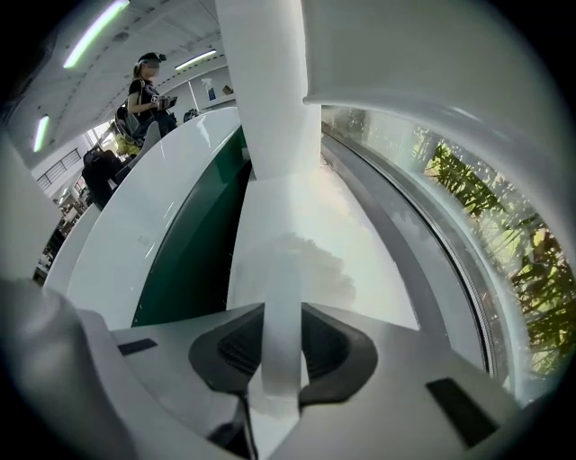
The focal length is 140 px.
Comparing how far pixel [359, 234] and pixel [355, 259] are from the camera, the farther is pixel [359, 234].
The front-to-back separation from pixel [395, 277] back to pixel [284, 124] is 111 millimetres.
Measured in 3D, the distance from pixel [336, 163] to pixel [285, 199] is 182 millimetres.
The camera is separated from pixel [313, 132] by 283 millimetres.
The distance between the lens and pixel [336, 163] is 338 millimetres.
The picture puts pixel [285, 199] at a depth of 301 millimetres.
Pixel [359, 234] and pixel [313, 132] are 264 millimetres apart.
